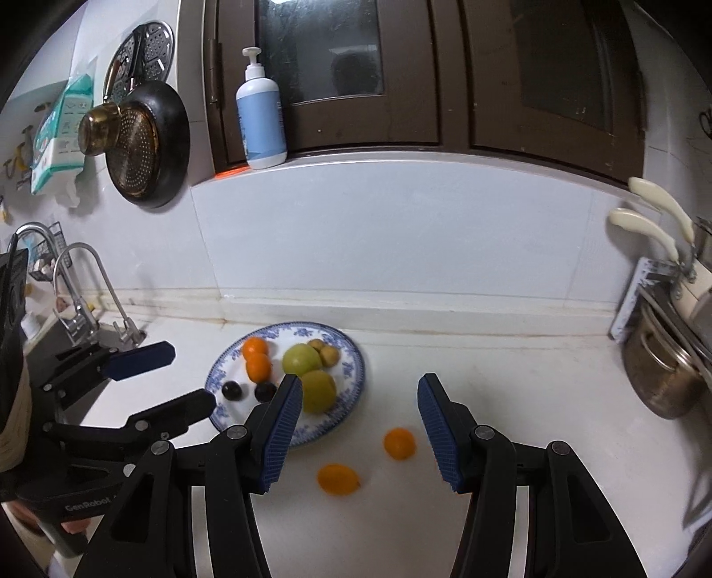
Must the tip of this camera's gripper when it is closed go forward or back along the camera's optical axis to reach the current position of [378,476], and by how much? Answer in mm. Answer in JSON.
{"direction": "forward", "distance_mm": 103}

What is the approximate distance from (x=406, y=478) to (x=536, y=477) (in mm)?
205

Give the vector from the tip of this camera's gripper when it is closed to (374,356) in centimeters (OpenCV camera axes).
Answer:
(1.9, 3.4, 24.4)

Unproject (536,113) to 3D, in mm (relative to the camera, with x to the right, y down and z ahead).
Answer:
(251, -274, 255)

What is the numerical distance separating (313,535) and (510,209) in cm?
42.0

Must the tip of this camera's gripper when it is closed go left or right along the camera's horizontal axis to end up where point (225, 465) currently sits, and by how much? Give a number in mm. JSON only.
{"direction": "left", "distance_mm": 37}

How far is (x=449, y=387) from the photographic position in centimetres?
32.0

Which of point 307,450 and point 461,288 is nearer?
point 307,450

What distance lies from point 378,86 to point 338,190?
0.560 ft

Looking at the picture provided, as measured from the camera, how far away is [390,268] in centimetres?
37.1

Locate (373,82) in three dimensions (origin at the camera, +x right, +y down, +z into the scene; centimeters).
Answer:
(1.8, -31.1, 28.6)

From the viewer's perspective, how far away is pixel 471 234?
0.323m

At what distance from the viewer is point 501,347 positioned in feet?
1.200

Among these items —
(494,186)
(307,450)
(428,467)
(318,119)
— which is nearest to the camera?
(428,467)

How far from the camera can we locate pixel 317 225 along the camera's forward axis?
1.150 feet

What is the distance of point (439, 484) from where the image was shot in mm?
218

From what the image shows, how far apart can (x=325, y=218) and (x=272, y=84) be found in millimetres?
207

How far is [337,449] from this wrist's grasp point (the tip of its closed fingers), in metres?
0.177

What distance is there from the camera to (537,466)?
60 mm

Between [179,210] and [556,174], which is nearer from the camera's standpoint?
[556,174]

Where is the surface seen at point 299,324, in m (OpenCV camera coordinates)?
(-0.095, 0.029, 0.420)

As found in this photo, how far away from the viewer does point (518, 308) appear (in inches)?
14.23

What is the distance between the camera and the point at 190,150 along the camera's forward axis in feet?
1.016

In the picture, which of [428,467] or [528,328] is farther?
[528,328]

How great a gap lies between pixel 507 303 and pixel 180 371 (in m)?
0.514

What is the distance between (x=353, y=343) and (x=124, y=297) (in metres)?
0.597

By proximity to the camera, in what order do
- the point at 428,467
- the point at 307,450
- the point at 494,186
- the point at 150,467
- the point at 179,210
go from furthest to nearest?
the point at 179,210 → the point at 494,186 → the point at 307,450 → the point at 428,467 → the point at 150,467
